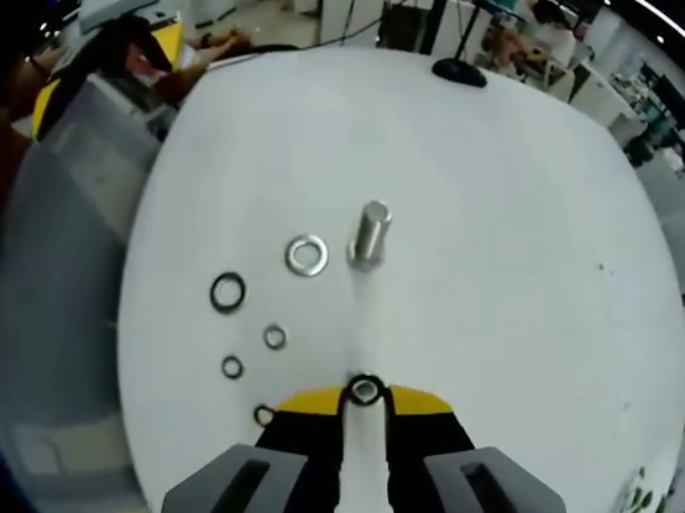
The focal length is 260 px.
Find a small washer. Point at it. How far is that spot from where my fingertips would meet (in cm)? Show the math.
Where the fingertips would meet: pixel (365, 392), depth ≈ 12.5 cm
Small washer: pixel (303, 241), depth ≈ 21.7 cm
Ahead = object depth − fingertip depth = 21.7 − 12.5 = 9.2 cm
Right of the fingertips ≈ -4.9 cm
Down from the fingertips ≈ -8.8 cm
Distance = √(ahead² + right² + down²) = √(9.2² + (-4.9)² + (-8.8)²) = 13.6 cm
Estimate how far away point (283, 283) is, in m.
0.203
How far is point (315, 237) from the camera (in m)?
0.219
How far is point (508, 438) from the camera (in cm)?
17.3
